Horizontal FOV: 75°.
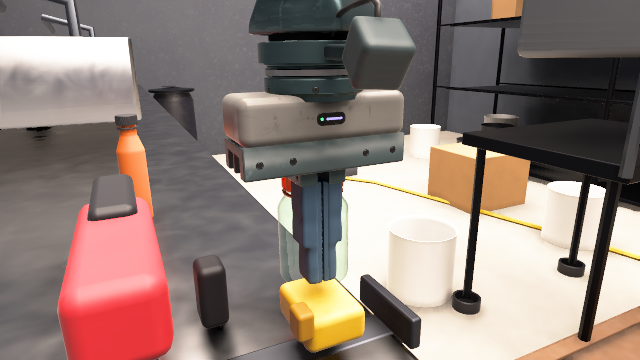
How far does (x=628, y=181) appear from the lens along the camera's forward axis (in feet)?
3.667

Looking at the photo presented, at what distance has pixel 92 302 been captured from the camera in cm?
21.3

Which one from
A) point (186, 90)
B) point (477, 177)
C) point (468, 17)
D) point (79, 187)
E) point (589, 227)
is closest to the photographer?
point (79, 187)

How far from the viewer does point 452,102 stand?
597.1 centimetres

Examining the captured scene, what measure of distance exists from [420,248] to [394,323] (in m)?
1.479

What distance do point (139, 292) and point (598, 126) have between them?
6.532 ft

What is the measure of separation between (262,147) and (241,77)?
15.272 ft

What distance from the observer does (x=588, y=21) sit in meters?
1.261

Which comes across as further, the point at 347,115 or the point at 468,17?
the point at 468,17

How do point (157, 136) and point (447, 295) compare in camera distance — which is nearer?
point (157, 136)

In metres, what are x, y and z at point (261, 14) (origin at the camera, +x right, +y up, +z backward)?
(-0.034, 0.095, -0.238)

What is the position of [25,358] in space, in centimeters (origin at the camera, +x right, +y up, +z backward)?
(-21.5, -13.0, -30.3)

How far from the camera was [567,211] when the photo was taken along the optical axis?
2310 millimetres

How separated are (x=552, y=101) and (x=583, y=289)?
3255 mm

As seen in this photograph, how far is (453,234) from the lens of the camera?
1891mm

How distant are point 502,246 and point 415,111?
12.096 ft

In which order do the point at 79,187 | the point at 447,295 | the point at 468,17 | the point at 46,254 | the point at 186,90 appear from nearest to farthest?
the point at 46,254 → the point at 79,187 → the point at 447,295 → the point at 186,90 → the point at 468,17

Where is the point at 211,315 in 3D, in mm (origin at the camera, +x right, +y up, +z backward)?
(-84, -104, -320)

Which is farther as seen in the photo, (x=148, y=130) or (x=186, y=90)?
(x=186, y=90)

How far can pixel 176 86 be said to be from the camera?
4.403m

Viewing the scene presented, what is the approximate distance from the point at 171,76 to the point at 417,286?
3.588 m

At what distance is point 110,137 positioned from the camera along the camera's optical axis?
3.817 feet

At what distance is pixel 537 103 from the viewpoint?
475.4cm
